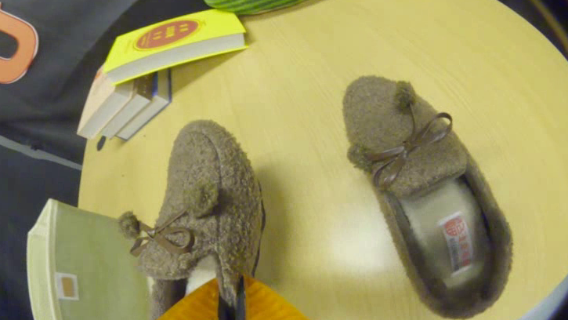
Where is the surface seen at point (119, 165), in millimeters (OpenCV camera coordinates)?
(-375, 7, 505)

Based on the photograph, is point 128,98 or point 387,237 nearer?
point 387,237

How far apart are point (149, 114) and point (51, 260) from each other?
387 millimetres

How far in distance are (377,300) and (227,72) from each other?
448mm

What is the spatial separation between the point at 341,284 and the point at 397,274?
5.8 cm

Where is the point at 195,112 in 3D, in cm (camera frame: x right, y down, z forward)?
(-15.3, -9.9, 43.1)

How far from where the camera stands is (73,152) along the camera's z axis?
2.717 feet

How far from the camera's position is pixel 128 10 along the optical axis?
0.50 m

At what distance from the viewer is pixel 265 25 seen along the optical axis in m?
0.44

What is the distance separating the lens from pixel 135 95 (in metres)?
0.42

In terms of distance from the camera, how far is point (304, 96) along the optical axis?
0.33 m

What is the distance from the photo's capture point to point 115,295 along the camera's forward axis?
242mm

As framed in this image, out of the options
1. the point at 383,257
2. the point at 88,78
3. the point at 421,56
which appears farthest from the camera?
the point at 88,78

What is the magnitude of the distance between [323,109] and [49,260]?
15.72 inches

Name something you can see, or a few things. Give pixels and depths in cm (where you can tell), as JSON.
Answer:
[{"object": "fuzzy brown shoe", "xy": [205, 200]}, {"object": "pale green storage box", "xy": [84, 278], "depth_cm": 21.6}, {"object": "yellow book", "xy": [174, 41], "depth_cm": 39.3}, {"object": "wooden table", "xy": [315, 85], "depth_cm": 33.0}]

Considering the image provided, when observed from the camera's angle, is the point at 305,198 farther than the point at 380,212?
Yes

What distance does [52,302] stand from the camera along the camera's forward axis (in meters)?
0.15

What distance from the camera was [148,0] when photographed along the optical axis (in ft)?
1.65
